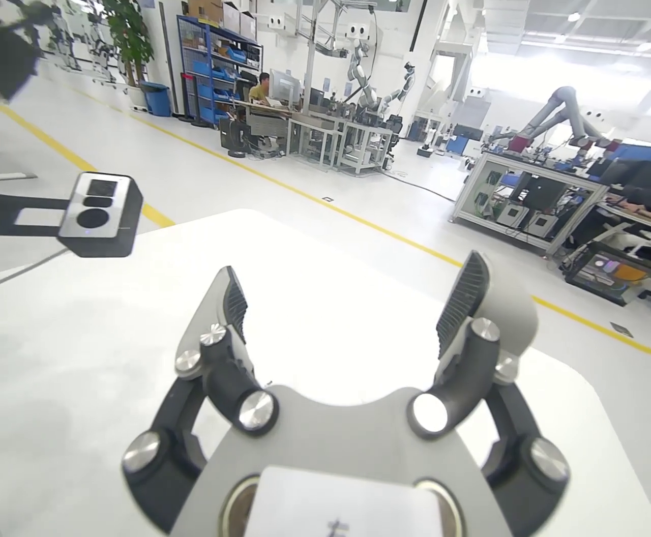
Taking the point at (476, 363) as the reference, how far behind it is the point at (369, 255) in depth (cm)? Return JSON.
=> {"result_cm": 194}
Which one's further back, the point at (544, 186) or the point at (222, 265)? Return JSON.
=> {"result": "point at (544, 186)"}
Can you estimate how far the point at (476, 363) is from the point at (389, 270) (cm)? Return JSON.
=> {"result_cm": 184}
